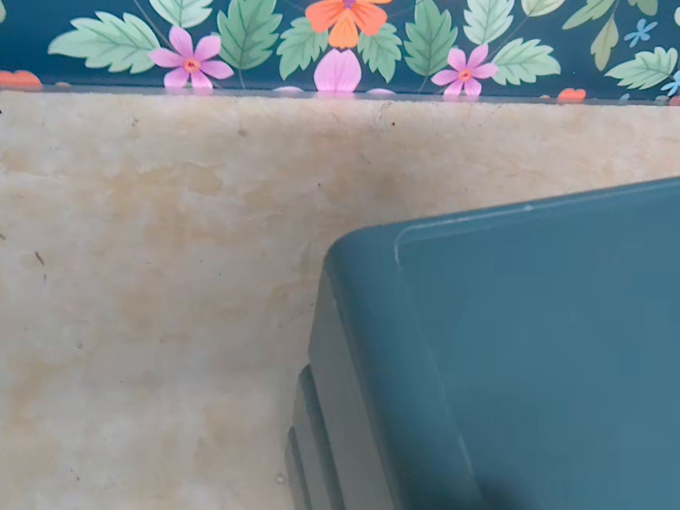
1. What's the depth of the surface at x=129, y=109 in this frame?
Around 425 mm.
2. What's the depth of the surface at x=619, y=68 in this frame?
Around 514 mm.
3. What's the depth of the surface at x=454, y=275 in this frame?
Around 125 mm.
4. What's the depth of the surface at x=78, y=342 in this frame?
Around 328 mm.
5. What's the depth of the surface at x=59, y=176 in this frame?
Around 386 mm.
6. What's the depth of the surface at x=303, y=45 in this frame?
Around 450 mm.
